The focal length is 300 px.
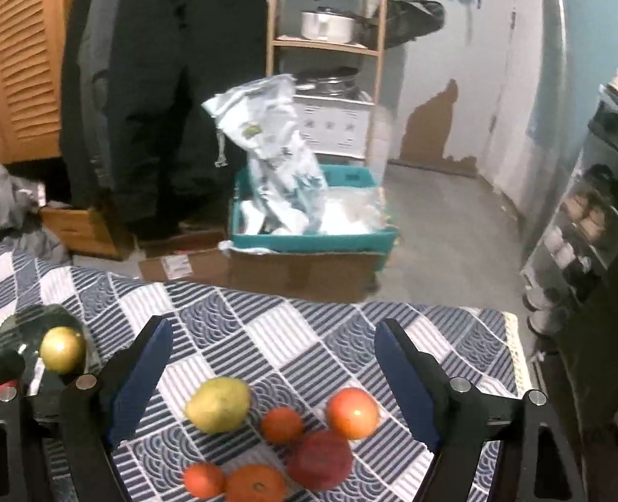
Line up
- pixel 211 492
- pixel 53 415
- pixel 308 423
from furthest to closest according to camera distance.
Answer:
pixel 308 423
pixel 211 492
pixel 53 415

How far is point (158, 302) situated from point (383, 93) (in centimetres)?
102.5

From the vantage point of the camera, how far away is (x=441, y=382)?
0.076 meters

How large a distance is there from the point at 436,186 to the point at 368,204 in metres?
1.158

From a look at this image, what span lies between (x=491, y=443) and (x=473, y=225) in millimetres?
1240

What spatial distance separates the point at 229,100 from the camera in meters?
0.519

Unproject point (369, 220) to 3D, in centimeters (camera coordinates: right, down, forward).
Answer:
(13.3, -6.5, 64.4)

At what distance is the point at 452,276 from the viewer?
1.067 m

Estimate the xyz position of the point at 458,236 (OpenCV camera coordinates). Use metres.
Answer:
(0.685, -0.062, 1.258)

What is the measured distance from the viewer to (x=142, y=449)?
0.252 m

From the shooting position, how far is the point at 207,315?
1.343 ft

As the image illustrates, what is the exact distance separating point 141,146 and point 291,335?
48.9 centimetres

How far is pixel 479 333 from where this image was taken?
0.425m

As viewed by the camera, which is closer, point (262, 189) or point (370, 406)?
point (370, 406)

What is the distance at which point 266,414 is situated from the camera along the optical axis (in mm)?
306

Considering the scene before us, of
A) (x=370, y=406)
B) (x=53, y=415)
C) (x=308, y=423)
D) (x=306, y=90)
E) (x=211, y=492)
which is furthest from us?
(x=306, y=90)

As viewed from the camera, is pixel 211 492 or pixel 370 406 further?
pixel 370 406

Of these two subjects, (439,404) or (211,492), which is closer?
(439,404)

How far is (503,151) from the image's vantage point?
148.1 cm

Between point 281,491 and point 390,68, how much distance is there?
118.5 centimetres

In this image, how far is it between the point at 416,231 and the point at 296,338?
995 mm

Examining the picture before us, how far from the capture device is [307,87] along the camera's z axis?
0.783 meters

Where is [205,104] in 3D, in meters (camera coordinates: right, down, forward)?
(-0.194, -0.282, 0.507)
